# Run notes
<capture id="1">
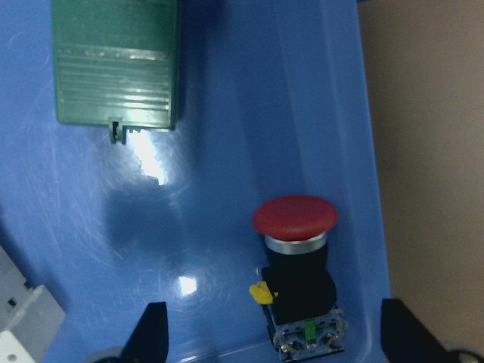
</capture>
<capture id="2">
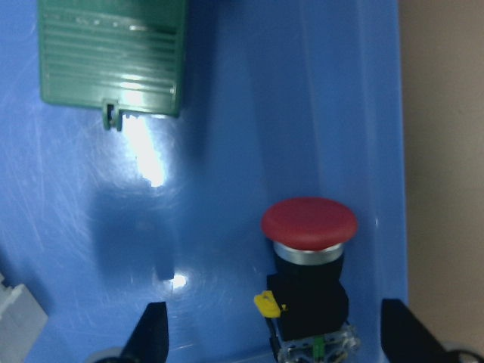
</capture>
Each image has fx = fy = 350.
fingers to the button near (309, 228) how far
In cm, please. 4.8 cm
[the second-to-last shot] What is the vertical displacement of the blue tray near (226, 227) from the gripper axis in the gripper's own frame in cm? Up by 3.3 cm
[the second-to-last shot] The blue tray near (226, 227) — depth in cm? 17.8 cm
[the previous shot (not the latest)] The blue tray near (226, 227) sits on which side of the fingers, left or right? Left
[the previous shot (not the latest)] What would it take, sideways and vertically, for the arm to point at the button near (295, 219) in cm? Right by 1.0 cm; up by 4.2 cm
